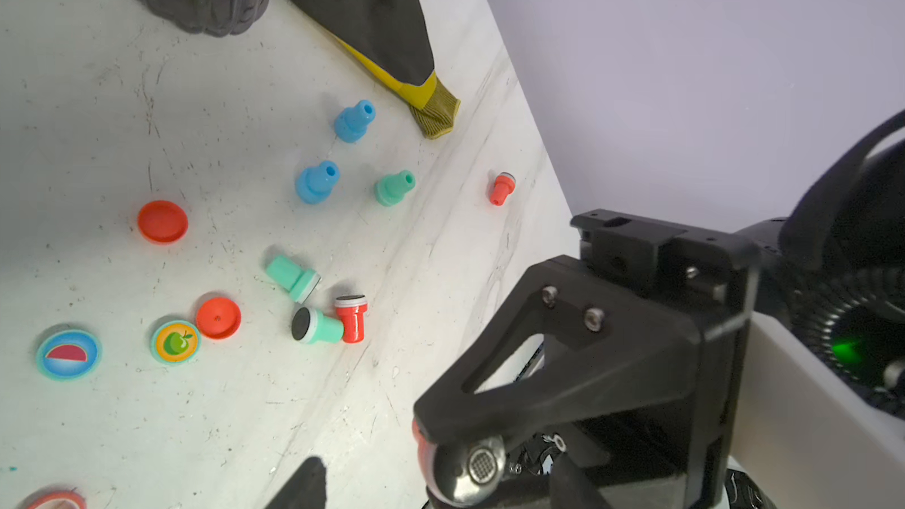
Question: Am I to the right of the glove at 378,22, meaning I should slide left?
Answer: yes

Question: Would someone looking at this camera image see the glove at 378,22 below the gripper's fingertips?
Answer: no

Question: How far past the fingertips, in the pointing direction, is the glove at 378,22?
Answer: 38.1 cm

